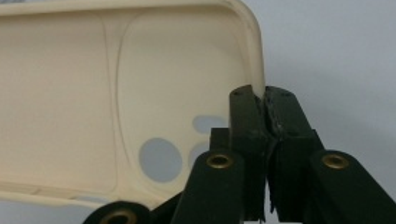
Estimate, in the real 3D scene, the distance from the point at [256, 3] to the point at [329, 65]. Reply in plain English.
My estimate is 7.9 cm.
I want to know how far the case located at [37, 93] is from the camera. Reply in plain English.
Maybe 10.8 cm.
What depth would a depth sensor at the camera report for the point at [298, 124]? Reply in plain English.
The depth is 7.6 cm.
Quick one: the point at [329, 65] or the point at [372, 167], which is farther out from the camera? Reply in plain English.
The point at [329, 65] sits farther back.
